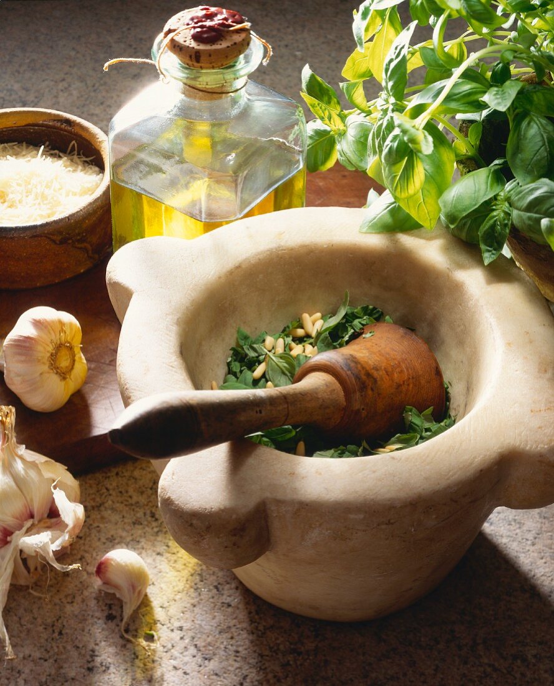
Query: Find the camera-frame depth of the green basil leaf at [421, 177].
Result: 72 centimeters
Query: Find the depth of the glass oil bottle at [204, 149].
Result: 82 centimeters
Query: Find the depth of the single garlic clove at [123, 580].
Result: 77 centimeters
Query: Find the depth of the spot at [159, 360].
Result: 71 centimeters
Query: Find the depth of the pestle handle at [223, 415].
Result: 64 centimeters
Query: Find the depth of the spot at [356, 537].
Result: 66 centimeters
